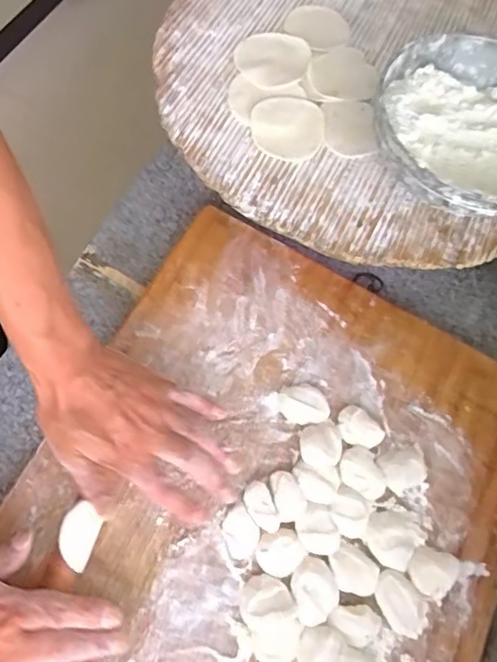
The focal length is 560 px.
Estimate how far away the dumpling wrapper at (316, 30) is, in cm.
60.0
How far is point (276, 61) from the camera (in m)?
0.564
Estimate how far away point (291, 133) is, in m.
0.529
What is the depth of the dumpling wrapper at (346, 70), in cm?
55.9
